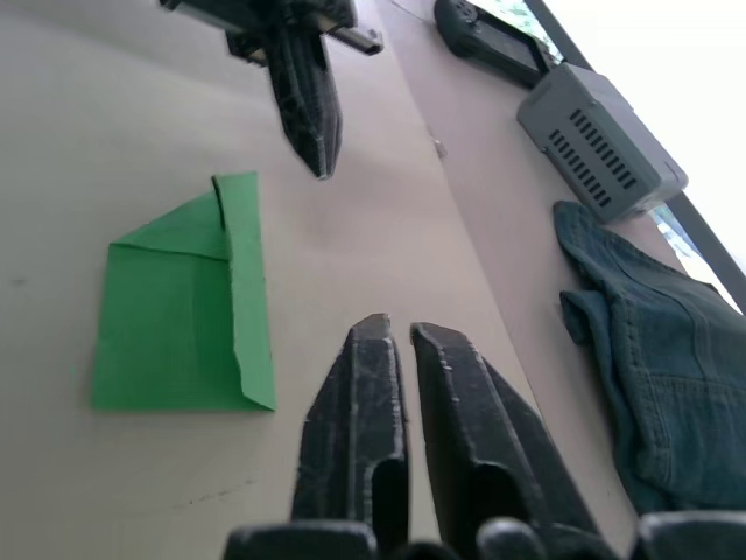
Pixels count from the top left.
The paper seen at [175, 315] has a width of three inches.
The estimated depth of the paper seen at [175, 315] from the camera is eight inches.
